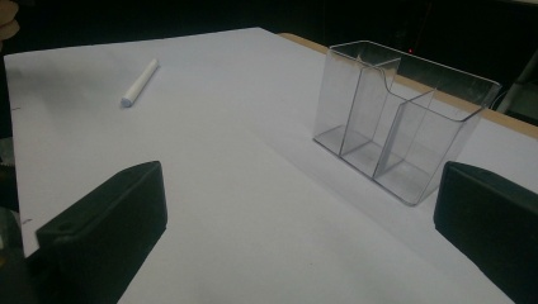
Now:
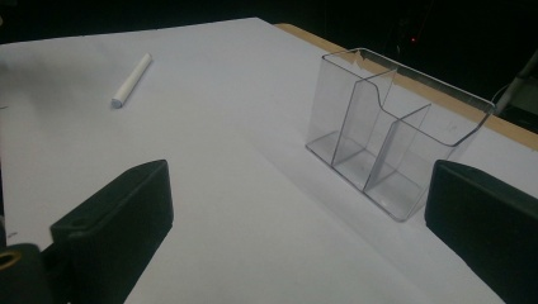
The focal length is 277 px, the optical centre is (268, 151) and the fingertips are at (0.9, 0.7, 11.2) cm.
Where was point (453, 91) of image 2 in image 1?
[457, 76]
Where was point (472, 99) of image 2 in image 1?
[476, 81]
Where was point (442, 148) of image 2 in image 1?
[450, 125]
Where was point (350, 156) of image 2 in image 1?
[358, 147]
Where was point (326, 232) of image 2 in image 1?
[338, 217]
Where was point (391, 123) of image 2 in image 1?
[399, 105]
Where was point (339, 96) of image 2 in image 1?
[345, 86]
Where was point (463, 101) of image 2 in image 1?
[466, 87]
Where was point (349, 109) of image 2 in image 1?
[355, 100]
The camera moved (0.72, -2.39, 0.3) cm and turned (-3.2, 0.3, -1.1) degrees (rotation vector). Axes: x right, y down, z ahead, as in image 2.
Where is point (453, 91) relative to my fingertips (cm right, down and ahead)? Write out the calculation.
Same point in image 1: (457, 76)
Lens distortion: small
Without the rotation = (457, 76) rotated by (3.2, -0.3, 1.1) degrees = (460, 63)
Shift in y = 63 - 91 = -28 px
Pixels from centre = 63 - 151 = -88 px
Depth = (focal length · move down - pixels from centre · move ahead) / shift = (277 · (-2.39) - (-88) · 0.3) / (-28) = (-662.03 - (-26.4)) / (-28) = -635.63 / (-28) = 22.7 cm
Right of the camera ≈ 15.3 cm
Down from the camera ≈ -5.0 cm
Offset = (right, down, depth) - fingertips = (15.3, -5.0, 22.7) - (0.9, 0.7, 11.2) = (14.4, -5.7, 11.5) cm
Between the fingers? no
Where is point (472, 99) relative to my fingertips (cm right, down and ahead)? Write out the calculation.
Same point in image 1: (476, 81)
Lens distortion: small
Without the rotation = (476, 81) rotated by (3.2, -0.3, 1.1) degrees = (478, 69)
Shift in y = 69 - 99 = -30 px
Pixels from centre = 69 - 151 = -82 px
Depth = (focal length · move down - pixels from centre · move ahead) / shift = (277 · (-2.39) - (-82) · 0.3) / (-30) = (-662.03 - (-24.6)) / (-30) = -637.43 / (-30) = 21.2 cm
Right of the camera ≈ 15.8 cm
Down from the camera ≈ -4.1 cm
Offset = (right, down, depth) - fingertips = (15.8, -4.1, 21.2) - (0.9, 0.7, 11.2) = (14.9, -4.8, 10.0) cm
Between the fingers? no
